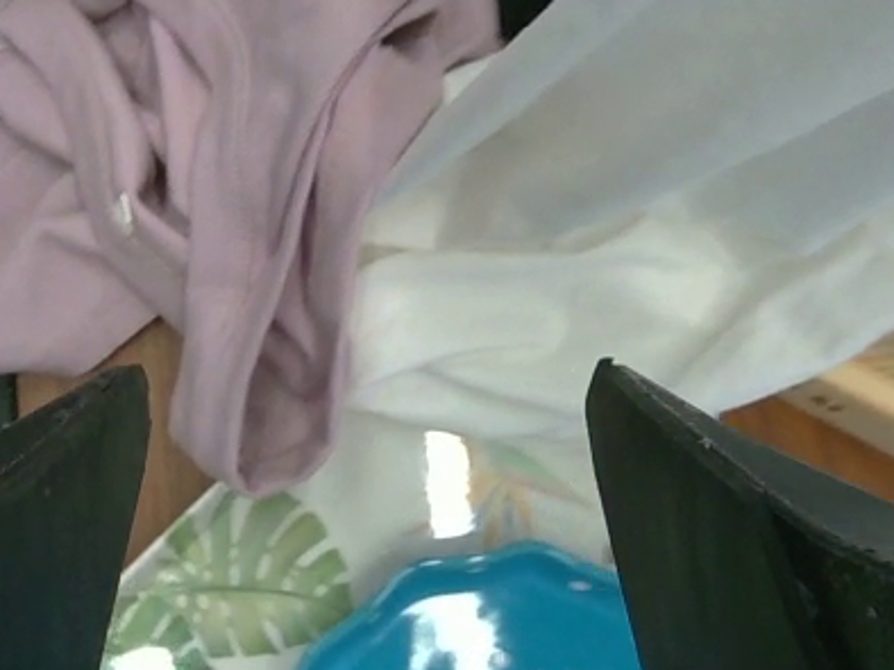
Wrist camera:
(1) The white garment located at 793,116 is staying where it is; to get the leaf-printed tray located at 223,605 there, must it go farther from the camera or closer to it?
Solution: closer
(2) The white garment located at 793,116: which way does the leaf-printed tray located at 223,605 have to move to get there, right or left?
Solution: right
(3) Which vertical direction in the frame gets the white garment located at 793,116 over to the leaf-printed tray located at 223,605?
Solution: down
